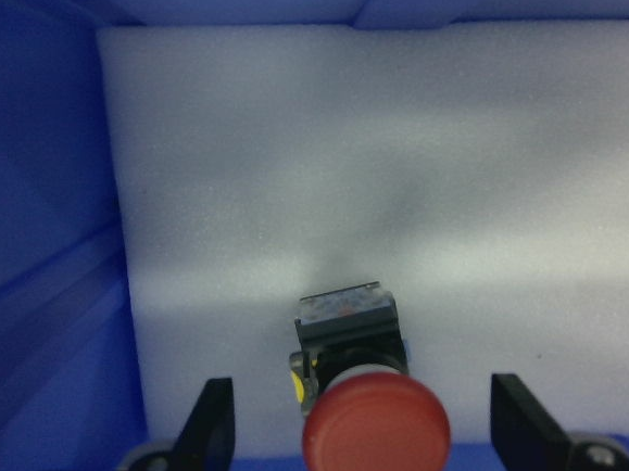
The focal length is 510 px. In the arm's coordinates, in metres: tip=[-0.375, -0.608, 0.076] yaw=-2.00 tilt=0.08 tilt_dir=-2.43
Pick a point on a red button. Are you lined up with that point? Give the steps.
Red button: pixel (379, 423)
Going straight down, the gripper lands at: (359, 394)
Offset right in the image ≈ 0.002 m
Offset up in the image ≈ 0.005 m, after correcting for the viewing angle (in raw pixels, the point is below the landing spot)
Image right, in the arm's axes = (cos(yaw), sin(yaw)) = (cos(-2.00), sin(-2.00)) = (-0.416, -0.909)
Image up, in the arm's axes = (-sin(yaw), cos(yaw)) = (0.909, -0.416)
Move = offset right × image right + offset up × image up = 0.002 × (-0.416, -0.909) + 0.005 × (0.909, -0.416) = (0.004, -0.004) m
Goal = tip + move = (-0.375, -0.608) + (0.004, -0.004) = (-0.371, -0.612) m
Length of the move = √(0.004² + (-0.004)²) = 0.006 m
Lined up (within 0.02 m)? 0.006 < 0.02, so yes
